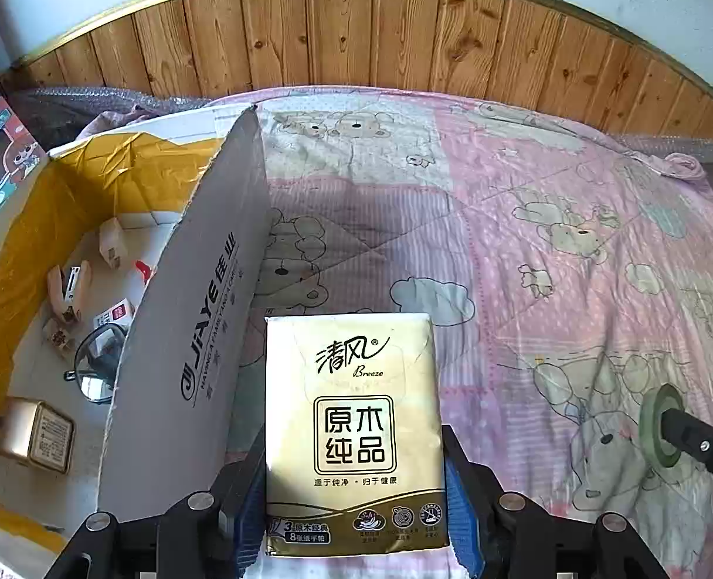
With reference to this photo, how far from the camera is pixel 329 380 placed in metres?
0.102

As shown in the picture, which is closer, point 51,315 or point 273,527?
point 273,527

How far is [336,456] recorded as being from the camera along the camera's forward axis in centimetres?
9.1

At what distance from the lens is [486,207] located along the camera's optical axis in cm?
35.3

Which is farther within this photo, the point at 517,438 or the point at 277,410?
the point at 517,438

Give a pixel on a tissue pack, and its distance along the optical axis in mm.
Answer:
(354, 434), 94 mm

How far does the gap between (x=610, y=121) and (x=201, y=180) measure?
2.191 ft

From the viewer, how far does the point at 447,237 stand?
12.64 inches

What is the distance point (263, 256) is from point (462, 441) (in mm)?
213

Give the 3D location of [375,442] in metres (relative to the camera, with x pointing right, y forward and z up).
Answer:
(0.005, 0.093, -0.042)

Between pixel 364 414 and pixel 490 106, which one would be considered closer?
pixel 364 414

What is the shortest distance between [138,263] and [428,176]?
0.308 m

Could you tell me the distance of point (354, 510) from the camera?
3.31 inches

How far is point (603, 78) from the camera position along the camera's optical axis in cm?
42.0

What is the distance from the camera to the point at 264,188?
0.280 metres

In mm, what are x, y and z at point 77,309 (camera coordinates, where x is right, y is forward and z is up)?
(-249, 252, -8)

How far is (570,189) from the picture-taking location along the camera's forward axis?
1.292 ft

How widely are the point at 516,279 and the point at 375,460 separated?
0.821ft
